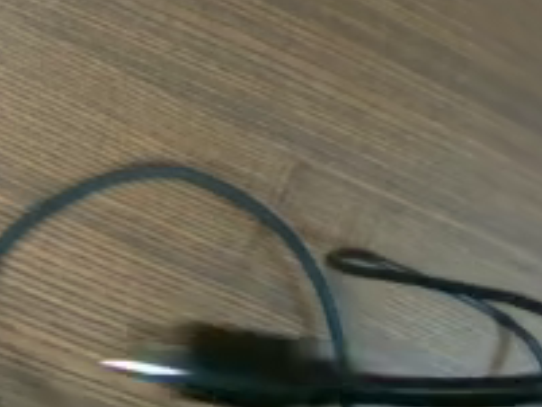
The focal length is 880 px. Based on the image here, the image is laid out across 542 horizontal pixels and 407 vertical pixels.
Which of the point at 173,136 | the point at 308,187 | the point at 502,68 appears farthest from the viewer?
the point at 502,68

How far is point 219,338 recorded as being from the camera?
0.302m

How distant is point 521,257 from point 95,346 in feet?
0.542

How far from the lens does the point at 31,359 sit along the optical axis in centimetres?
27.6

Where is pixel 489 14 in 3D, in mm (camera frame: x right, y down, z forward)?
(80, -71, 340)

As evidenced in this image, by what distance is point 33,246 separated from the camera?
0.274m

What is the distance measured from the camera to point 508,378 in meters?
0.349

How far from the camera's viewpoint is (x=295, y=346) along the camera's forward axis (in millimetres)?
313

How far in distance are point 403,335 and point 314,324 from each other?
0.035 meters

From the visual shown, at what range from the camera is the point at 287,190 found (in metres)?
0.309

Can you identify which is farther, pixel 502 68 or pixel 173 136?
pixel 502 68

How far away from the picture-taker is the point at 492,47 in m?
0.341

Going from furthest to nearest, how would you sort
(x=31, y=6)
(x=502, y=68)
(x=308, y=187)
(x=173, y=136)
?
1. (x=502, y=68)
2. (x=308, y=187)
3. (x=173, y=136)
4. (x=31, y=6)

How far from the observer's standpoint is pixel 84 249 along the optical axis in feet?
0.922

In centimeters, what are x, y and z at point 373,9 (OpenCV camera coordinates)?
(3.6, -7.0, 32.0)

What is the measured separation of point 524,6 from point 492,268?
9.9cm

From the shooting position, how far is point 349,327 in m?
0.321

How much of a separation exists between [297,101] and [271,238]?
0.049 meters

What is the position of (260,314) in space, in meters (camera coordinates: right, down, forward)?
(-0.005, 0.038, 0.307)

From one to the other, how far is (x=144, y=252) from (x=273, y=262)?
4.7cm

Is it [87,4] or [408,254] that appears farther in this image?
[408,254]

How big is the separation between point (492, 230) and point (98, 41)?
16.3 centimetres

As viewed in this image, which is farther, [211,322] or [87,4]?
[211,322]
